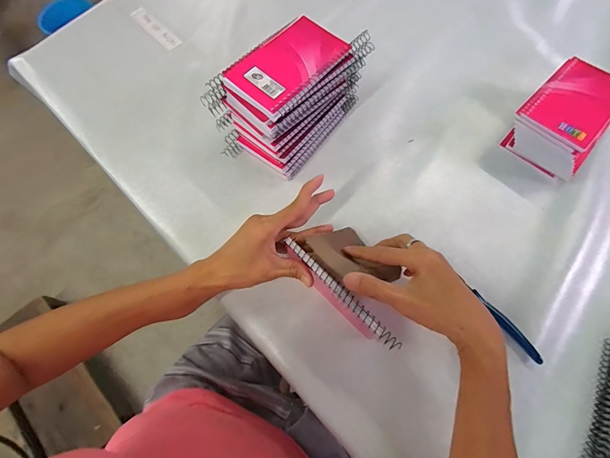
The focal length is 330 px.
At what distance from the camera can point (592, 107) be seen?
399 mm

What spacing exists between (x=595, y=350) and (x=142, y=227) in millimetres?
1397

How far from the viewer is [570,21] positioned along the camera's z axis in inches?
21.56

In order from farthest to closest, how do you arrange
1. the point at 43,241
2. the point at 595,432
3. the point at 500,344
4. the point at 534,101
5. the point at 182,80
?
the point at 43,241, the point at 182,80, the point at 534,101, the point at 595,432, the point at 500,344

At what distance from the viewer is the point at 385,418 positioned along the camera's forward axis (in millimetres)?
358

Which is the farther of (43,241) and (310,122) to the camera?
(43,241)

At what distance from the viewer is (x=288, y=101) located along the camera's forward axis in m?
0.354

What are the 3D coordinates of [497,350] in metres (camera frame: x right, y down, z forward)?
(0.149, 0.094, 0.261)

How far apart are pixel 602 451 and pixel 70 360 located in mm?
535

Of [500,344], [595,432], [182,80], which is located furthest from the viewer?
[182,80]

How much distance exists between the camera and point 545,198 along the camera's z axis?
0.427 metres

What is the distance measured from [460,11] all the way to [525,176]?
0.308 metres

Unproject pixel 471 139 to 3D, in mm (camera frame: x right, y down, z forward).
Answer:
(242, -131, 477)

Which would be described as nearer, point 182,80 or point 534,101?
point 534,101

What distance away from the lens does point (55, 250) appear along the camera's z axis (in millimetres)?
1383

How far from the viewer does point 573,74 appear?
421mm

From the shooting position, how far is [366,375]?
37.3cm

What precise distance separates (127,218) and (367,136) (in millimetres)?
1221

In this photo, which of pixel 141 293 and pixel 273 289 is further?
pixel 273 289

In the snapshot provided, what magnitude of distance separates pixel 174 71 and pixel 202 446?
53.7 centimetres

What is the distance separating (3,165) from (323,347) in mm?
1973

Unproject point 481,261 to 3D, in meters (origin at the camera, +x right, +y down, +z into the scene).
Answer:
(0.213, 0.039, 0.403)

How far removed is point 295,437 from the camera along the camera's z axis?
18.66 inches
